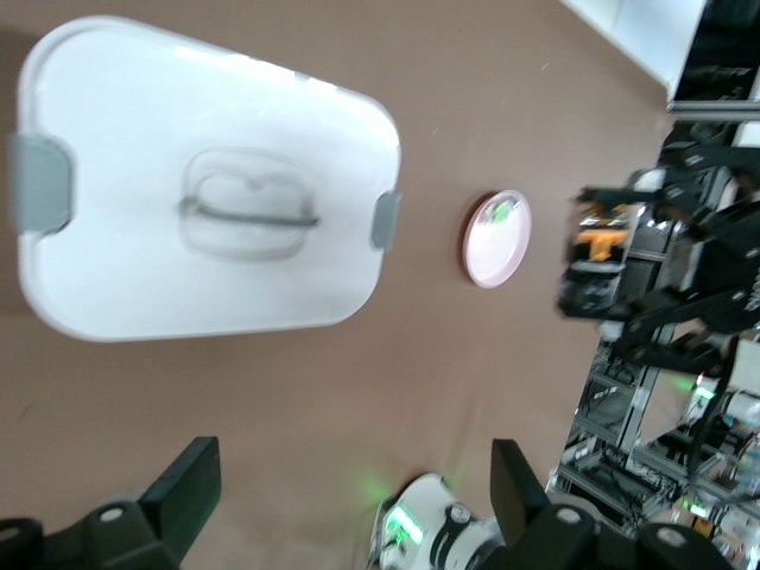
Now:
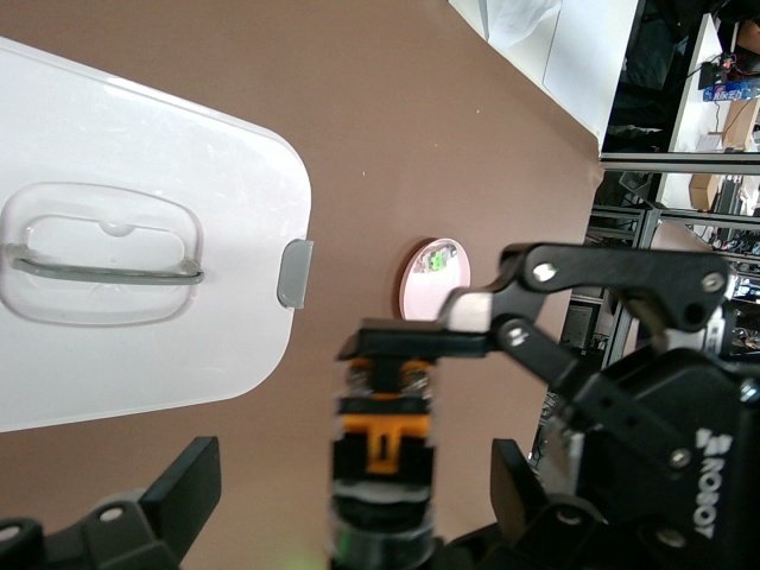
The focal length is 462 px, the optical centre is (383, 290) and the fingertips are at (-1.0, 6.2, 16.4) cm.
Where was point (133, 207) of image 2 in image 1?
[268, 166]
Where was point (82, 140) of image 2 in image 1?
[235, 115]
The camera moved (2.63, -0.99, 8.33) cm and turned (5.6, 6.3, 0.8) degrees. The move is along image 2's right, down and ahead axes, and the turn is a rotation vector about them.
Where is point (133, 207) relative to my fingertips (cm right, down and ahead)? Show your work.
In image 1: (268, 166)
Lens distortion: small
Without the rotation = (268, 166) rotated by (-5.6, -6.3, -0.8) degrees = (214, 212)
Disparity in x = 214 − 133 = 81 px
Pixels from centre = 214 − 383 = -169 px
Depth = (focal length × move right − pixels from centre × move ahead) ÷ disparity = (462 × 2.63 − (-169) × 8.33) ÷ 81 = (1215.06 − (-1407.77)) ÷ 81 = 2622.83 ÷ 81 = 32.4 cm
Right of the camera ≈ -17.7 cm
Down from the camera ≈ -5.9 cm
From the fingertips = (right, down, depth) − fingertips = (-17.7, -5.9, 32.4) − (-1.0, 6.2, 16.4) = (-16.7, -12.1, 16.0) cm
Between the fingers? no
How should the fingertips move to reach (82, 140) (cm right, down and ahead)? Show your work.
In image 1: (235, 115)
Lens distortion: small
Without the rotation = (235, 115) rotated by (-5.6, -6.3, -0.8) degrees = (180, 161)
Disparity in x = 180 − 82 = 98 px
Pixels from centre = 180 − 383 = -203 px
Depth = (focal length × move right − pixels from centre × move ahead) ÷ disparity = (462 × 2.63 − (-203) × 8.33) ÷ 98 = (1215.06 − (-1690.99)) ÷ 98 = 2906.05 ÷ 98 = 29.7 cm
Right of the camera ≈ -19.6 cm
Down from the camera ≈ -9.7 cm
From the fingertips = (right, down, depth) − fingertips = (-19.6, -9.7, 29.7) − (-1.0, 6.2, 16.4) = (-18.6, -15.9, 13.3) cm
Between the fingers? no
